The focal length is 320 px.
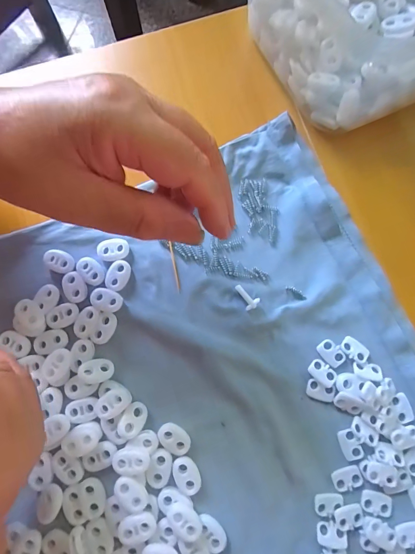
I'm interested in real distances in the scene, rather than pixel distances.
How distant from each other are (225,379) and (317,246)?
0.11 m

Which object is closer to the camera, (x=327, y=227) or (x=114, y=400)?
(x=114, y=400)

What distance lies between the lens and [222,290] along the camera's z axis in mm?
224

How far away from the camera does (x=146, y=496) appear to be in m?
0.19

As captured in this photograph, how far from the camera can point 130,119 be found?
12.0 centimetres

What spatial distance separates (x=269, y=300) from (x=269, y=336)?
24mm

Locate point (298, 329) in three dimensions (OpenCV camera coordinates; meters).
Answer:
(0.062, 0.036, 0.218)

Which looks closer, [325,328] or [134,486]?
[134,486]

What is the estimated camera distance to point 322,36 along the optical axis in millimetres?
221

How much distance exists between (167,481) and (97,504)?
4.4 centimetres

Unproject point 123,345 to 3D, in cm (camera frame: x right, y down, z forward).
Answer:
(-5.7, 4.6, 21.6)

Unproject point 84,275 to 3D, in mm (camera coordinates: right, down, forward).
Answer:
(-86, -1, 222)

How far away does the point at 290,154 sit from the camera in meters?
0.24

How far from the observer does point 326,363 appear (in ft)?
0.70

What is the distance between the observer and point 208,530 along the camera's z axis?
7.53 inches

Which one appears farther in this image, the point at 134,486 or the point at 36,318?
the point at 36,318

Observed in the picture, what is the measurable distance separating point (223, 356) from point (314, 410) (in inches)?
2.68

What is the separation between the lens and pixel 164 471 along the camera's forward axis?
0.20m

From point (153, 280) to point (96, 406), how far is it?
0.09 meters

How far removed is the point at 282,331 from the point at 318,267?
5.1cm

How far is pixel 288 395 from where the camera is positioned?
0.688 feet
